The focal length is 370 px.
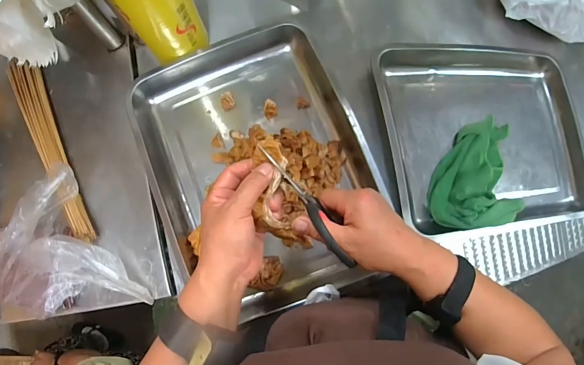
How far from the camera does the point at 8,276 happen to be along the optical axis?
0.41m

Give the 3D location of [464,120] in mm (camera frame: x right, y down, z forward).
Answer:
(281, -107, 545)

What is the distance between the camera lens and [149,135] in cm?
51.5

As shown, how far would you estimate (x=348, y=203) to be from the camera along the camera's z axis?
349 mm

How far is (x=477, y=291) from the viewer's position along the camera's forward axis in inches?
12.14

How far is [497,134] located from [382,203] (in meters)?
0.31

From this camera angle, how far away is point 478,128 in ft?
1.76

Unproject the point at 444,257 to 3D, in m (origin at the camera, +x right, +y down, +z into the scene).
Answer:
(0.148, 0.066, 0.324)

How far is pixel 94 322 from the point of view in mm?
1154

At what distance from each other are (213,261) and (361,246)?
0.444 feet

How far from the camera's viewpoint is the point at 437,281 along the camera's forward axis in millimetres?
319

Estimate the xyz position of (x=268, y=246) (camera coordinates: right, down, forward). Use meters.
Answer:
(-0.033, 0.089, 0.508)

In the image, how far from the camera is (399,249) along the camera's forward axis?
32.5 centimetres

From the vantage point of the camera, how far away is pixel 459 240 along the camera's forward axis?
1375mm
